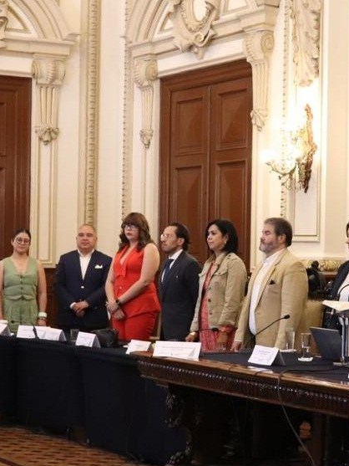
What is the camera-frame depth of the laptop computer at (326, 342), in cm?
524.2
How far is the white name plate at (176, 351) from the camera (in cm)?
571.1
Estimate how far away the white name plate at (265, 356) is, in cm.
520.3
